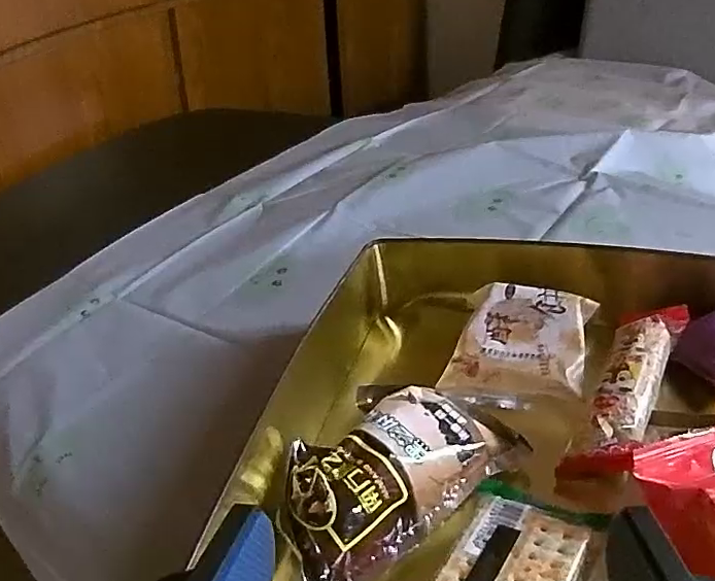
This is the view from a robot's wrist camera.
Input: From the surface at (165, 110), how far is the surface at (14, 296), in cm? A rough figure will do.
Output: 55 cm.
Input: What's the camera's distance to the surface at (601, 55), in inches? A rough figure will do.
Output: 39 in.
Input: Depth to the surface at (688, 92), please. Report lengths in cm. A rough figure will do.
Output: 84 cm.
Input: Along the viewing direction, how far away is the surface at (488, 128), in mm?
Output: 683 mm.
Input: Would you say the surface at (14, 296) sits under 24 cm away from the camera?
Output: No.
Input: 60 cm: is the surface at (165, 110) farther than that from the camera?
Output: Yes.
